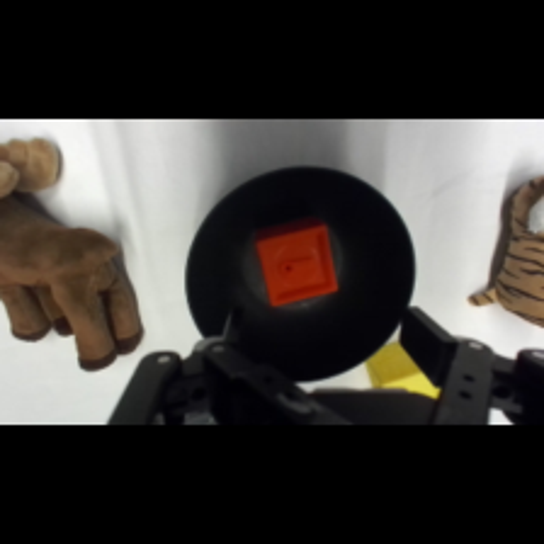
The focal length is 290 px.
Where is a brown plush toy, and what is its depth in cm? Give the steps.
Location: (61, 273)
Edge pixels: (21, 142), (90, 370)
Size in the image = √((90 − 21)² + (370 − 142)²) = 238 px
Physical size ≈ 19.4 cm
Depth = focal length × physical size / size in the image = 290 × 19.4 / 238 = 23.6 cm
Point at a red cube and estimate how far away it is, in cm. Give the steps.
Location: (295, 263)
Edge pixels: (263, 270), (331, 253)
Size in the image = √((331 − 263)² + (270 − 253)²) = 70 px
Physical size ≈ 5.5 cm
Depth = focal length × physical size / size in the image = 290 × 5.5 / 70 = 22.8 cm
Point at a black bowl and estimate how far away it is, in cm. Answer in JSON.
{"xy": [214, 261], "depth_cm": 24.9}
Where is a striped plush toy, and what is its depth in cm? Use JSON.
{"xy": [516, 248], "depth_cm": 26.2}
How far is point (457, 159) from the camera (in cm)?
25.8
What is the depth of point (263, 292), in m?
0.287
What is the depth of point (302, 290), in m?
0.237
